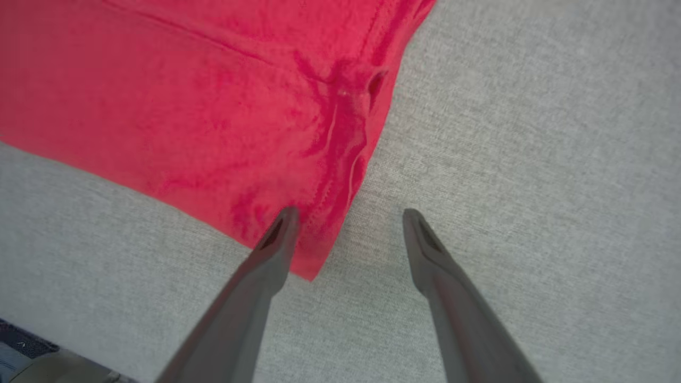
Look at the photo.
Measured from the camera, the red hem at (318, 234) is 0.12 meters away.
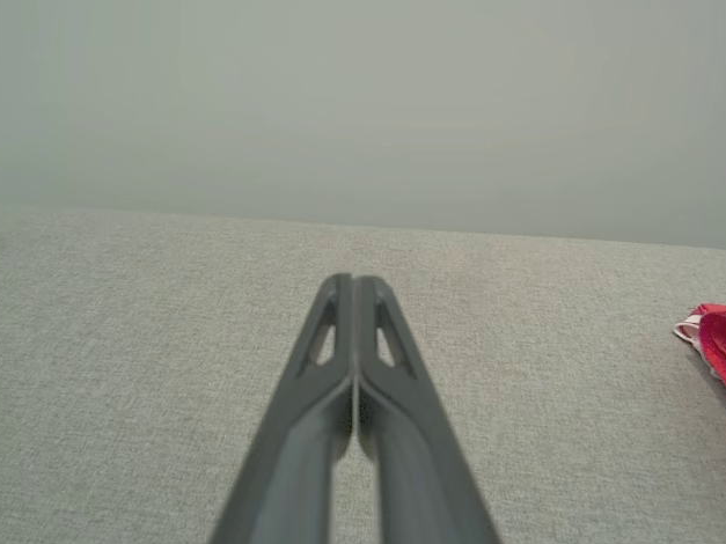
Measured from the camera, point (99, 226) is 0.47 meters away.
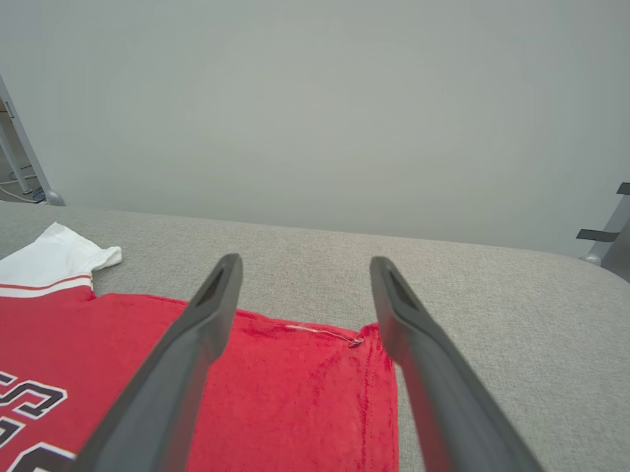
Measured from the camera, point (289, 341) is 0.26 meters away.
